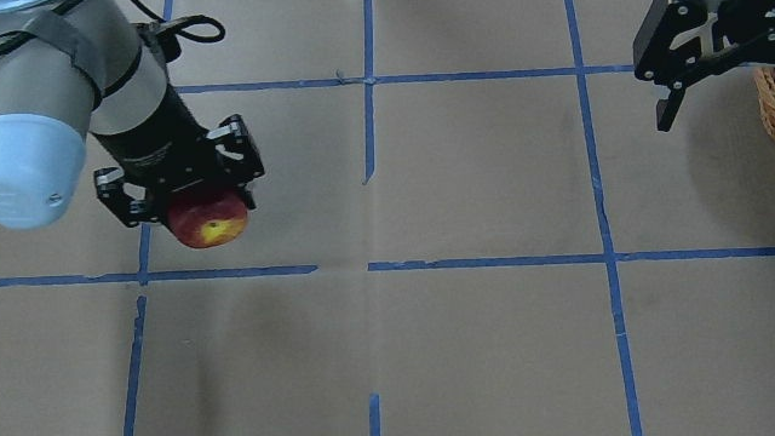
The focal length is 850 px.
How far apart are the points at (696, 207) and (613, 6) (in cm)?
27.6
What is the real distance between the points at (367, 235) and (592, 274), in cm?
23.6
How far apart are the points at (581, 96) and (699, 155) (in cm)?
14.3
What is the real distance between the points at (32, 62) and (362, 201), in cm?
45.5
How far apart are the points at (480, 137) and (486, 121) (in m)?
0.020
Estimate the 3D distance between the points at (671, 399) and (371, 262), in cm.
32.4
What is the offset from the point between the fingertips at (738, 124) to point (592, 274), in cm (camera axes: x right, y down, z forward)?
0.2, 9.2, 33.2
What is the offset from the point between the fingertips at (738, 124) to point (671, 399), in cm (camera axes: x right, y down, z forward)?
6.2, 21.2, 27.6
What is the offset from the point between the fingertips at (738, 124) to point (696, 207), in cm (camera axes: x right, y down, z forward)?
12.0, 2.2, 36.0
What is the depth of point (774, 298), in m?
0.844
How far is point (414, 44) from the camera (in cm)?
99.8
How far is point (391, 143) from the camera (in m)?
0.945
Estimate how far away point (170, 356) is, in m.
0.857
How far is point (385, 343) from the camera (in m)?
0.846
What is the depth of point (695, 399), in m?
0.808
